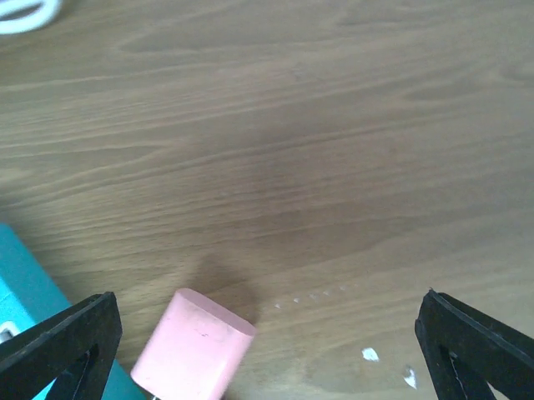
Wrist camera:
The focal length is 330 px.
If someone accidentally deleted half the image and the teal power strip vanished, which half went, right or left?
left

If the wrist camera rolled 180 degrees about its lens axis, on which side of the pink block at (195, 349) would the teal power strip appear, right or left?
right

